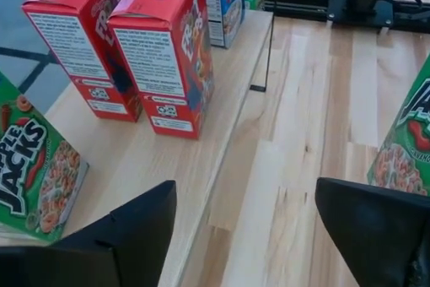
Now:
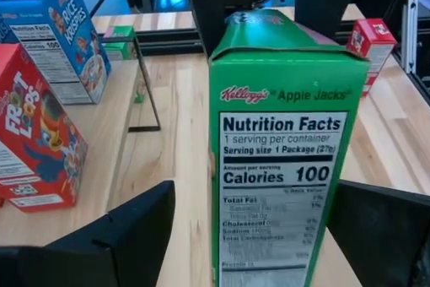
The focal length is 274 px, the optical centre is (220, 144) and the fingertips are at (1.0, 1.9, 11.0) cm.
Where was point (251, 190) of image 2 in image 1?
out of view
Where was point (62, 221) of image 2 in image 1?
[184, 152]
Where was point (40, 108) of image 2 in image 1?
[200, 36]
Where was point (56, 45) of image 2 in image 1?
out of view
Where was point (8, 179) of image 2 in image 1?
[160, 96]
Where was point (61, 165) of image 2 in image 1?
[199, 97]
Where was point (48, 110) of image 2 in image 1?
[204, 40]
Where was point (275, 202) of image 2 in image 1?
out of view
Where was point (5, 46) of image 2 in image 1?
out of view
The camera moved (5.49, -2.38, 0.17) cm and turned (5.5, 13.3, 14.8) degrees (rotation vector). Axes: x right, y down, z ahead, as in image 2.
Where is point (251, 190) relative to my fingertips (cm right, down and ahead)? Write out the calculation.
Match in image 1: out of view, so can't triangulate
Depth ≈ 9.2 cm
Right of the camera = (x - centre x) × depth / focal length = (251 - 220) × 9.2 / 274 = 1.0 cm
Down from the camera = (y - centre y) × depth / focal length = (190 - 144) × 9.2 / 274 = 1.5 cm
From the fingertips = (right, down, depth) - fingertips = (1.0, 1.5, 9.2) - (1.0, 1.9, 11.0) = (0.0, -0.4, -1.8) cm
Would the fingertips close on that exact spot? yes
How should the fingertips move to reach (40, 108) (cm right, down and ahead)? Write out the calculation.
Match in image 1: (200, 36)
Lens distortion: small
With the camera's turn undone = (200, 36) rotated by (-5.5, -13.3, -14.8) degrees = (111, 77)
Parallax in x = 111 - 40 = 71 px
Pixels from centre = 111 - 220 = -109 px
Depth = (focal length × move right - pixels from centre × move ahead) / parallax = (274 × 5.49 - (-109) × 0.17) / 71 = (1504.26 - (-18.53)) / 71 = 1522.79 / 71 = 21.4 cm
Right of the camera = (x - centre x) × depth / focal length = (40 - 220) × 21.4 / 274 = -14.1 cm
Down from the camera = (y - centre y) × depth / focal length = (108 - 144) × 21.4 / 274 = -2.8 cm
From the fingertips = (right, down, depth) - fingertips = (-14.1, -2.8, 21.4) - (1.0, 1.9, 11.0) = (-15.1, -4.7, 10.4) cm
Would the fingertips close on that exact spot? no
